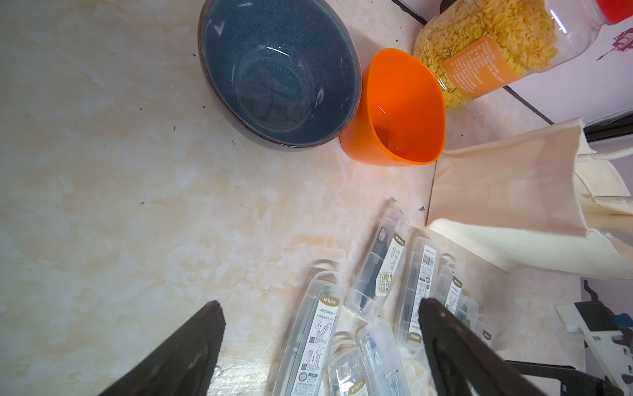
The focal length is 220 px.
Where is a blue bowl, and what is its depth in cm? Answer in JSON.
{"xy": [280, 58], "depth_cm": 23.4}
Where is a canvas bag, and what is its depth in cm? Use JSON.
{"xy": [530, 197], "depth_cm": 21.6}
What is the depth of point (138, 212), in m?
0.180
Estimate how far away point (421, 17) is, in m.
0.395
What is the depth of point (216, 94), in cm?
15.2
